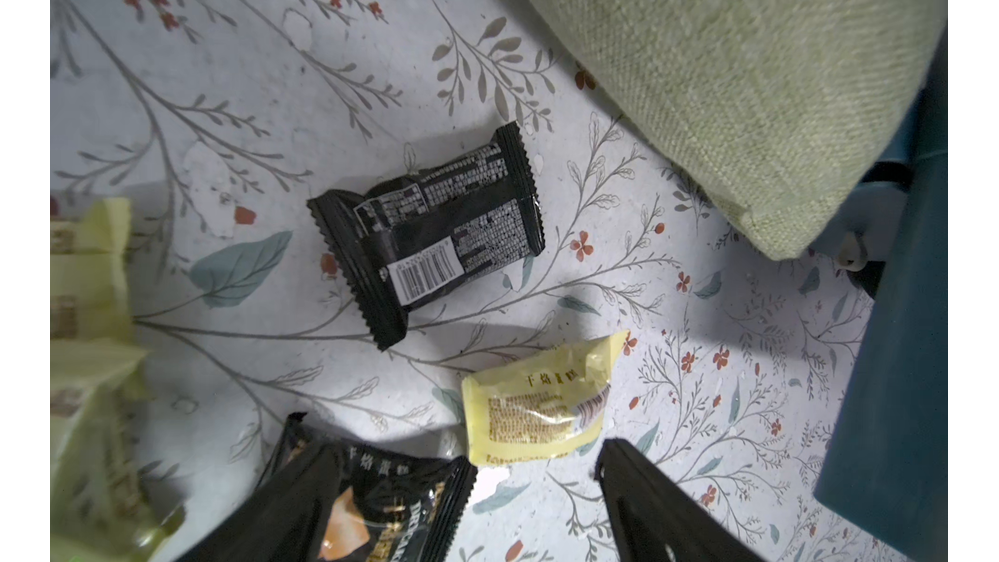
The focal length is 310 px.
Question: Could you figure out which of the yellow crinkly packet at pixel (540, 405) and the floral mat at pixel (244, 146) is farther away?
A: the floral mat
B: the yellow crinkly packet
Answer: B

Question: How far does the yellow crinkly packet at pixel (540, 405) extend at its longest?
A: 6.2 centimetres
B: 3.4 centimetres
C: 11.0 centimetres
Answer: A

